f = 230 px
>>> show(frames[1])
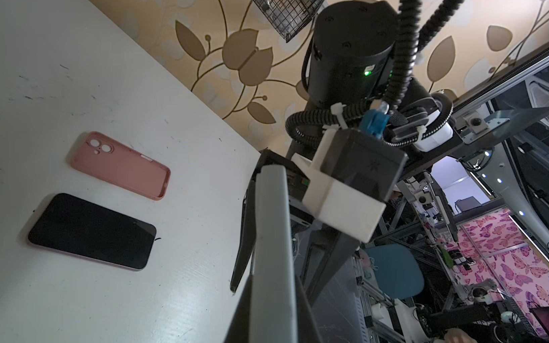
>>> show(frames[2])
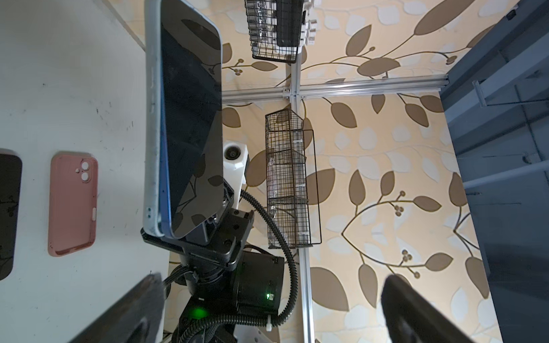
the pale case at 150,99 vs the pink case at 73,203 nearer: the pale case
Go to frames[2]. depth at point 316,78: 777mm
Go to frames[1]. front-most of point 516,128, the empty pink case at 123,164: the empty pink case at 123,164
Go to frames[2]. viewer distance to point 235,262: 220mm
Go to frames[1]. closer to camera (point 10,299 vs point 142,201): point 10,299
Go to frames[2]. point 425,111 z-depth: 797mm
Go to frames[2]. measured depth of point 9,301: 298mm
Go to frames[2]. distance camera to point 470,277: 671mm
